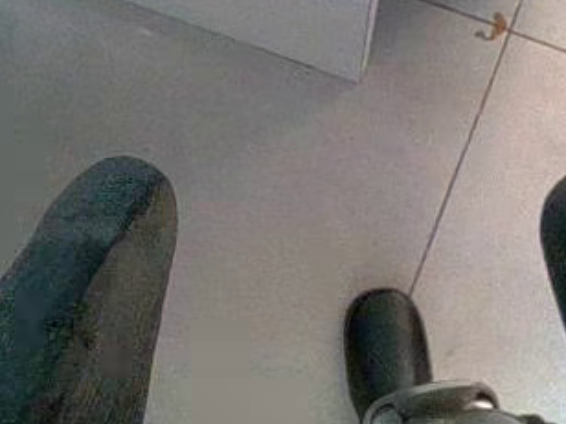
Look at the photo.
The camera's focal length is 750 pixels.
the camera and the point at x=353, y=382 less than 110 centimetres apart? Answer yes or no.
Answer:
Yes.
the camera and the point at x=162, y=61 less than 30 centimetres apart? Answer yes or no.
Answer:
No.
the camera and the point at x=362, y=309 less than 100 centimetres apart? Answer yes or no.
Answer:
Yes.
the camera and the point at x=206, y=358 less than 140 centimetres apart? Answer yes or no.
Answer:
Yes.
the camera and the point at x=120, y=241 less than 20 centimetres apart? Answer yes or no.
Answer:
Yes.
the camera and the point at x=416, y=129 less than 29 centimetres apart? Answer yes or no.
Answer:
No.
